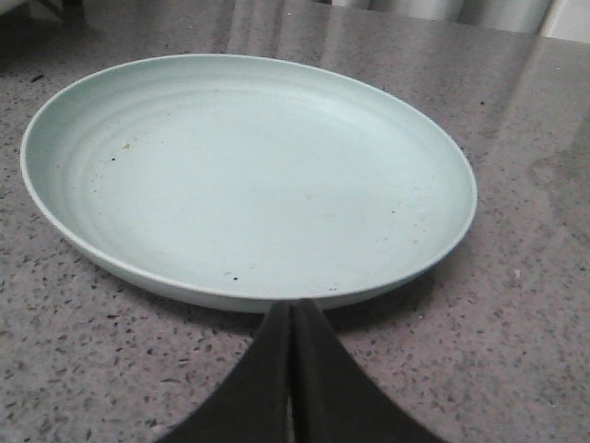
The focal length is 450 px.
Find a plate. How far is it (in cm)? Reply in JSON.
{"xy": [241, 176], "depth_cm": 23.1}
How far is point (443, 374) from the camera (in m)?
0.159
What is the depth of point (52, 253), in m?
0.176
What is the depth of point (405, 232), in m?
0.211
